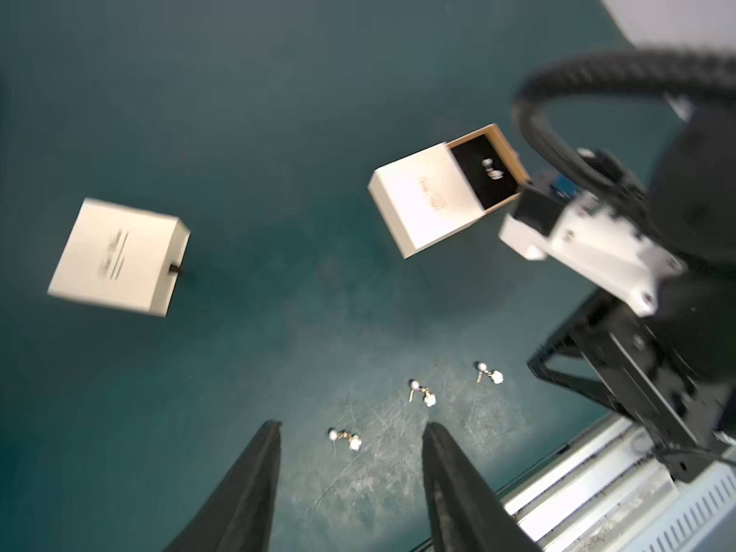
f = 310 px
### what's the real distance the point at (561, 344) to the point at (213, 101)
405 millimetres

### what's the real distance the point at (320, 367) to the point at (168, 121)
298 millimetres

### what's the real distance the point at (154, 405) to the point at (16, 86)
344 millimetres

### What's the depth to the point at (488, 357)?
345 millimetres

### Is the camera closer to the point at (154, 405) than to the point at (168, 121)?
Yes

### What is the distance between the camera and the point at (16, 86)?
297 millimetres

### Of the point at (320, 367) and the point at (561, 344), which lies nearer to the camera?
The point at (561, 344)

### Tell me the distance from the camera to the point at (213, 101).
341 millimetres

